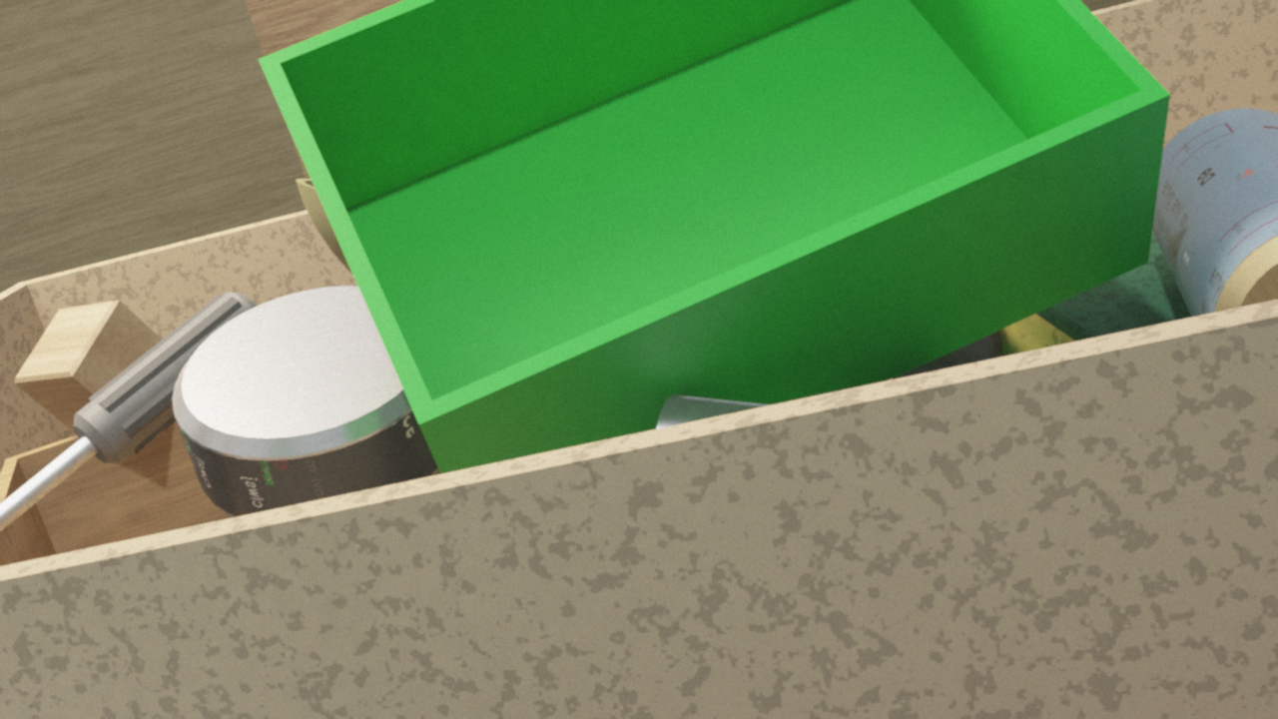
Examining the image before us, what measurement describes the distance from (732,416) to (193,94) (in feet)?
11.00

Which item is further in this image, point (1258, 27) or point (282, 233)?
point (282, 233)

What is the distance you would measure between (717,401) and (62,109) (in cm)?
332.3

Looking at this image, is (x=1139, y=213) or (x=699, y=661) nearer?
(x=699, y=661)

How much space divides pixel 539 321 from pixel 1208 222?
18.1cm

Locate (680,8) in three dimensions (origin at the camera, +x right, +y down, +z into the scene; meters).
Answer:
(0.013, -0.106, 0.519)

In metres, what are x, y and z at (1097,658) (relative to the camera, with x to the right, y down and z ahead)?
(0.092, 0.060, 0.343)

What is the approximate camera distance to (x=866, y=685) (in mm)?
353

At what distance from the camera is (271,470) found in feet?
1.61

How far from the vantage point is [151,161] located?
11.588ft

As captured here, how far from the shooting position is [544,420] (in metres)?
0.41

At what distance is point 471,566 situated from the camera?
358 mm

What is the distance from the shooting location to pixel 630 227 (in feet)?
1.64

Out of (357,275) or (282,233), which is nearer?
(357,275)

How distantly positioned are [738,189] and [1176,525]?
0.20 m

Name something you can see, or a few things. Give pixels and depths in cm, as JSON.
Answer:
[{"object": "can", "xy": [298, 406], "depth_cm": 50.0}, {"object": "bin", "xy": [699, 173], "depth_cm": 50.9}]

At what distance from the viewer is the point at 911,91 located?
0.52 meters

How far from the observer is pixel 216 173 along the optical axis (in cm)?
356.4
